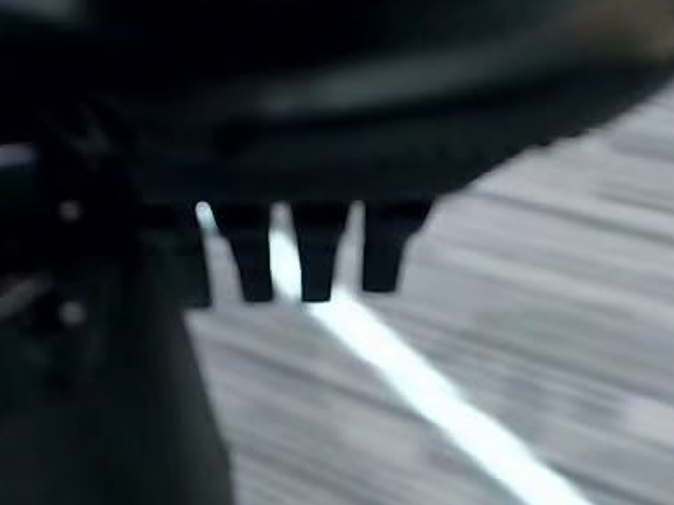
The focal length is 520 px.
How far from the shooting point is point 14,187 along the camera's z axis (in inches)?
2.14

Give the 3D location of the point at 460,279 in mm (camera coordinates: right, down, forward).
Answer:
(140, 32, 607)

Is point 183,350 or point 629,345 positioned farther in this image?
point 629,345

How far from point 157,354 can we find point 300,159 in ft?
0.10

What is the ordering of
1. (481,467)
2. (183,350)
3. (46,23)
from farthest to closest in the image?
(481,467)
(183,350)
(46,23)

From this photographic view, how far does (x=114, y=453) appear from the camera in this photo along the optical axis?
6.1 centimetres

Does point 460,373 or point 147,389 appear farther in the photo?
point 460,373

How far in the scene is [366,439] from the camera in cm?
57.6

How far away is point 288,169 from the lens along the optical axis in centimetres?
6.4

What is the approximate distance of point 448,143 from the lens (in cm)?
6.2

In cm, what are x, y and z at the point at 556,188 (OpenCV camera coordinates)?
(24.7, -7.0, 62.0)

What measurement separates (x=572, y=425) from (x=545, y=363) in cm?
6.8

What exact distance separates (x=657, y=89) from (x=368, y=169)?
0.108 feet

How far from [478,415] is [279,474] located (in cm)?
23.3

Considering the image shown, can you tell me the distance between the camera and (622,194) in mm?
606

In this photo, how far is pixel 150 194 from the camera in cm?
6.5

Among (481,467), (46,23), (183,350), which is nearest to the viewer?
(46,23)

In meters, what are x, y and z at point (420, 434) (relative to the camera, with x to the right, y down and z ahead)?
(0.092, 0.201, 0.568)

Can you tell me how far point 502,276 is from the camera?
601 mm

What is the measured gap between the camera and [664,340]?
557 mm

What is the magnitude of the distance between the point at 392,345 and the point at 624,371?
23.9cm

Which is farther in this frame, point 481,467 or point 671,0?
point 481,467

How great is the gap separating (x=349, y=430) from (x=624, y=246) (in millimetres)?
362
